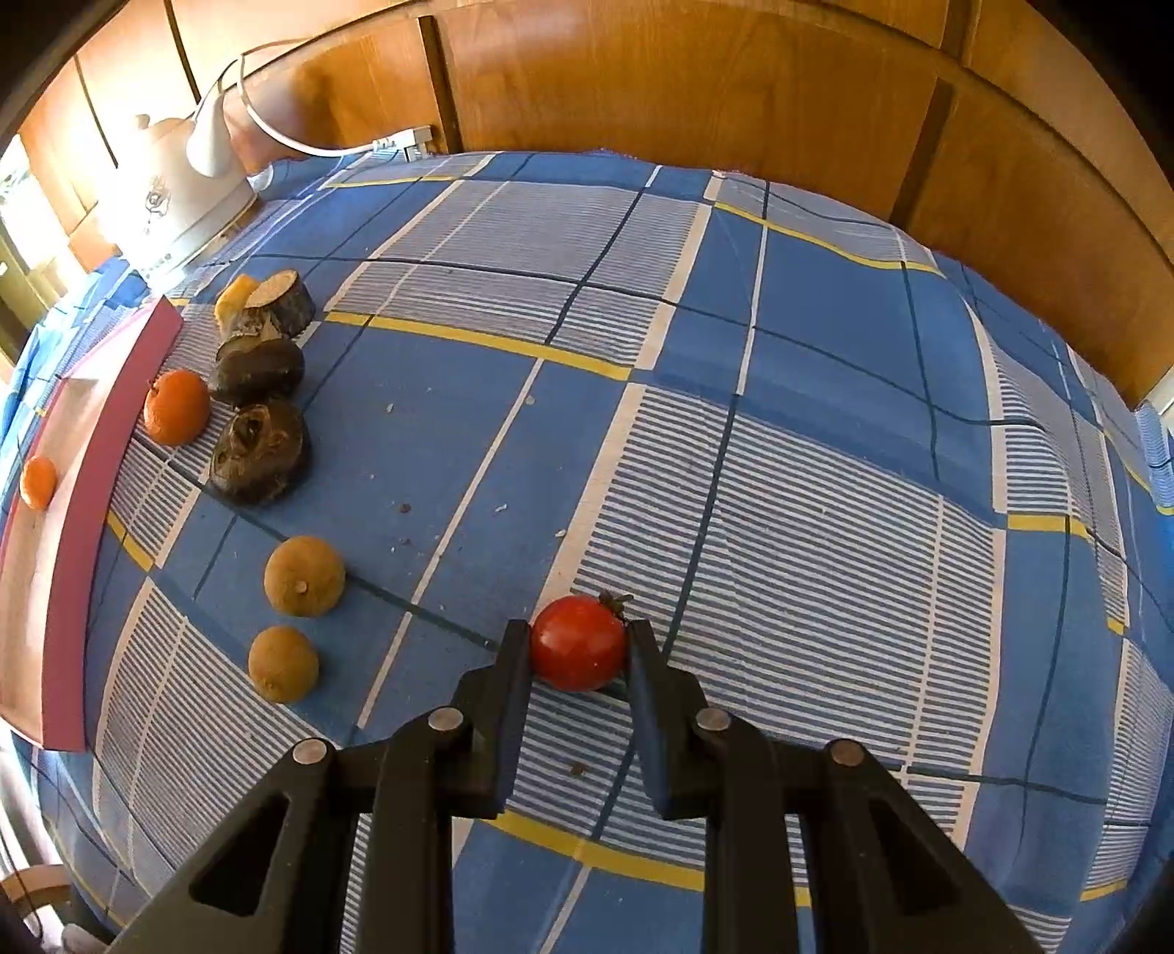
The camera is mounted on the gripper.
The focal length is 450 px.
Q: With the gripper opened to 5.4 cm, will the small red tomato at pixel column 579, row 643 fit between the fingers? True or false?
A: true
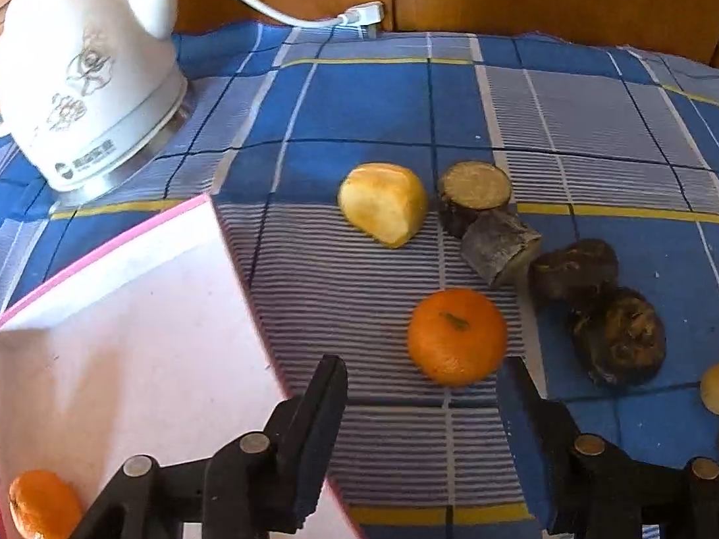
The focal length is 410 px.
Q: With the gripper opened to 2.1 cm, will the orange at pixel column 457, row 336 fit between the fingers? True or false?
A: false
